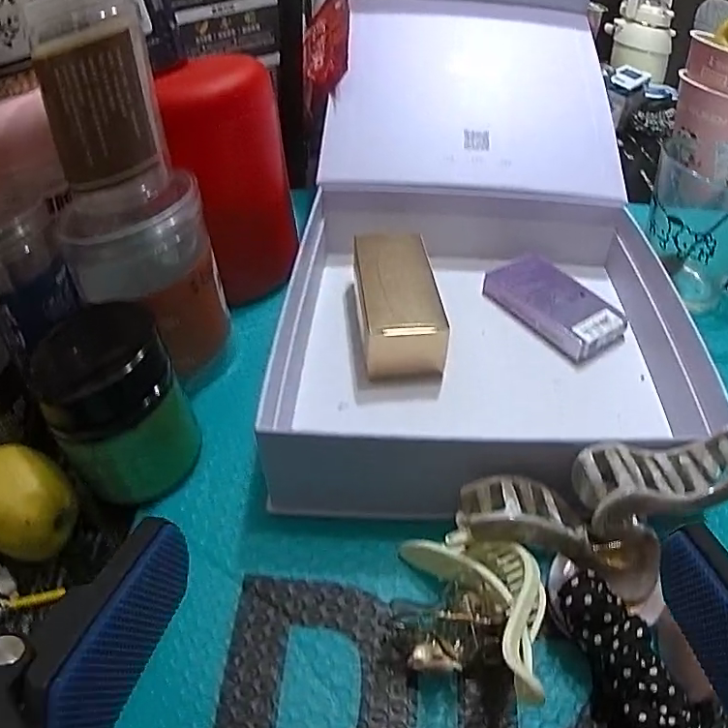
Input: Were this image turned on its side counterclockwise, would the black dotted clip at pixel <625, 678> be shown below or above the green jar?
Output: Above.
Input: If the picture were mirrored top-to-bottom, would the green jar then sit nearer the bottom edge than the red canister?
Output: No.
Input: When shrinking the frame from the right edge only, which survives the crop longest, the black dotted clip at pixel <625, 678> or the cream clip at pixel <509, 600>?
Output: The cream clip.
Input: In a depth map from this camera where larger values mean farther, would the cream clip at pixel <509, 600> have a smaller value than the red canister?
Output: Yes.
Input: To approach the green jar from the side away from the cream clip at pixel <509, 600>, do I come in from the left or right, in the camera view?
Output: Left.
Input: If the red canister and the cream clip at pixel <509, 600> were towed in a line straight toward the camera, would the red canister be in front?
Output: No.
